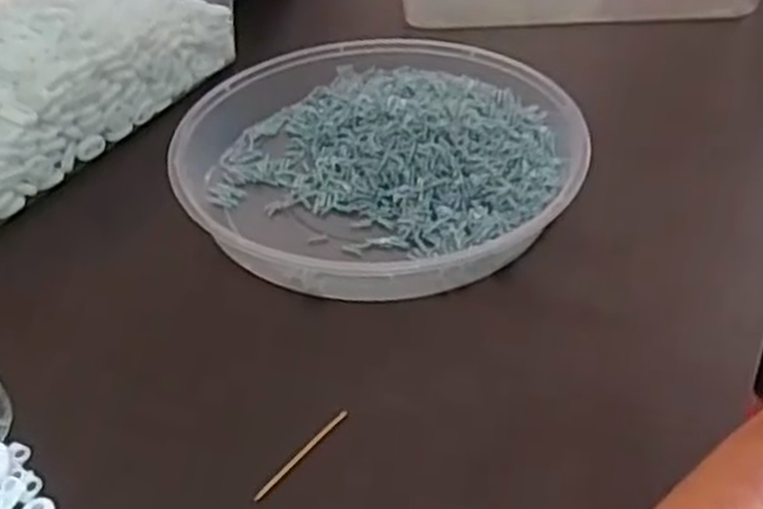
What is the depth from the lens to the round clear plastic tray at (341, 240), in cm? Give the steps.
Edges: (166, 165), (590, 165)
Actual span parallel to the image plane ≈ 25.0 cm
Apparent span = 590 − 166 = 424 px
Focal length ≈ 860 px
Distance = focal length × actual span / apparent span = 860 × 25.0 / 424 = 50.7 cm
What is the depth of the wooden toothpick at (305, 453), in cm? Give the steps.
Edges: (253, 502), (347, 410)
Actual span parallel to the image plane ≈ 5.7 cm
Apparent span = √((347 − 253)² + (502 − 410)²) = 132 px
Distance = focal length × actual span / apparent span = 860 × 5.7 / 132 = 37.1 cm
